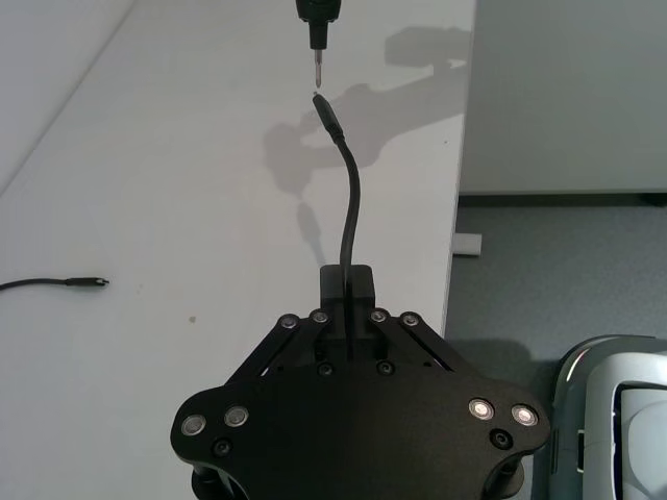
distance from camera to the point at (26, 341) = 28.7 centimeters.
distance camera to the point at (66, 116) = 49.1 centimeters.
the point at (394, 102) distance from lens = 41.0 centimeters.
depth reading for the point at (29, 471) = 22.9 centimeters.
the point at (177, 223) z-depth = 34.6 centimeters.
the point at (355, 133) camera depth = 39.0 centimeters.
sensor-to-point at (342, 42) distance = 49.6 centimeters.
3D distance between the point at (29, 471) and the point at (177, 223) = 19.2 centimeters.
